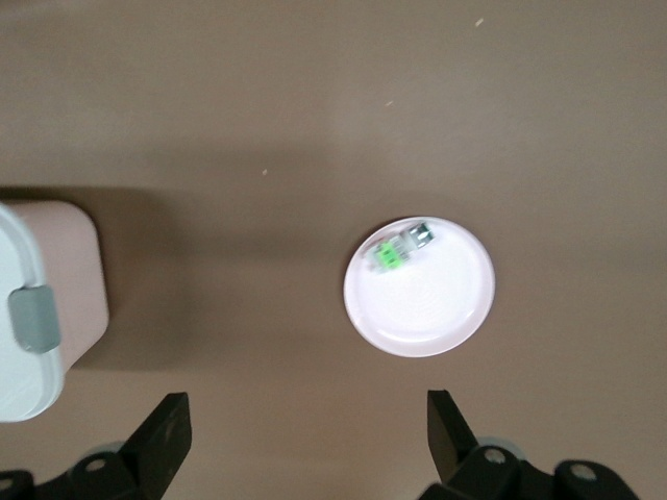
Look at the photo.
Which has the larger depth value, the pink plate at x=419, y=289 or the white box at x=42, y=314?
the pink plate
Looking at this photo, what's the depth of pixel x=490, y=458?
10.2cm
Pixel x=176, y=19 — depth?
45.4cm
